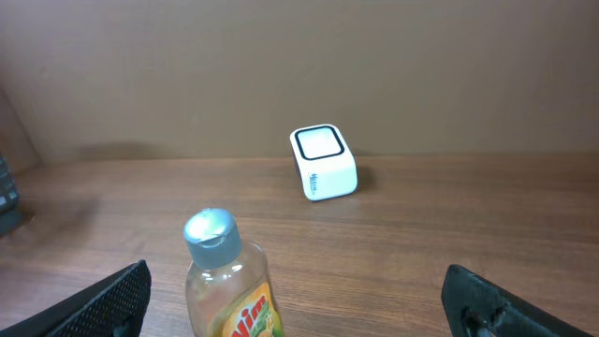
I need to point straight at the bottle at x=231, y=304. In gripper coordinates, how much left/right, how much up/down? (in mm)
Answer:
40 to the left / 83 down
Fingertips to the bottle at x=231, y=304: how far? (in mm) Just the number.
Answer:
111
